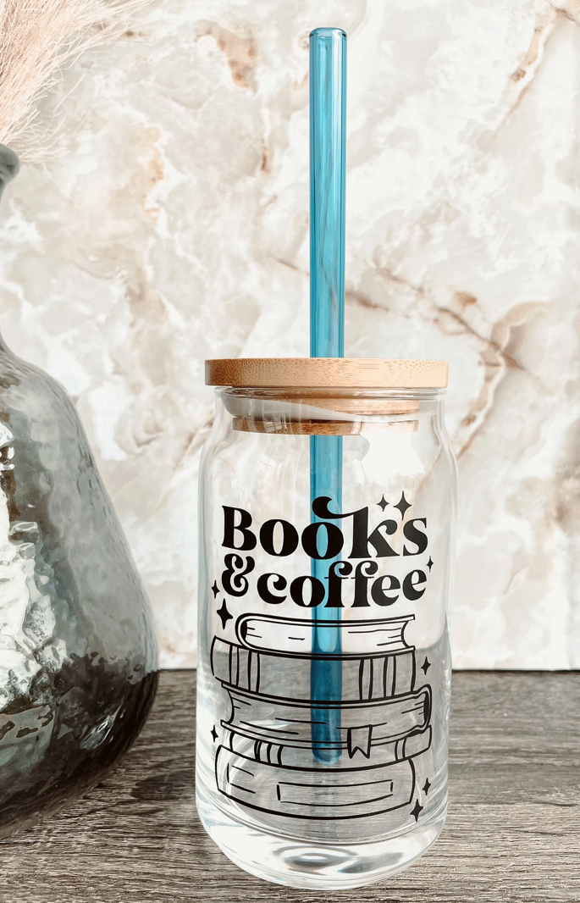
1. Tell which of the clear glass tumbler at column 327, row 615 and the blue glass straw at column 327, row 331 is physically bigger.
The blue glass straw is the bigger object.
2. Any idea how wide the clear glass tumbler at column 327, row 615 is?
My estimate is 0.070 m.
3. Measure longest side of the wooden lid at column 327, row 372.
0.064 m.
